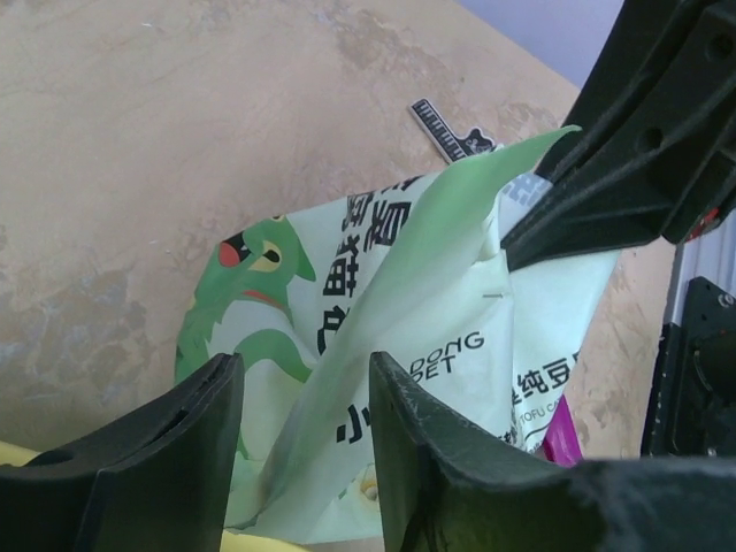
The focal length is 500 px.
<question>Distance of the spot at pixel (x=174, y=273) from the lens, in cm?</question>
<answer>34.3</answer>
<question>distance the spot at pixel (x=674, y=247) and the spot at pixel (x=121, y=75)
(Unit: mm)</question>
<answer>578</answer>
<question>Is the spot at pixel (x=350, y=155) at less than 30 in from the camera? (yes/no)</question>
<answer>Yes</answer>
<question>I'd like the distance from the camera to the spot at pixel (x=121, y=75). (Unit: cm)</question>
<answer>38.6</answer>
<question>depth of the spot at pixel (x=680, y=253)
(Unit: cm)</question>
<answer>56.0</answer>
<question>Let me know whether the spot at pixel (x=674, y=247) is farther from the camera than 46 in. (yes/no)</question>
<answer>No</answer>
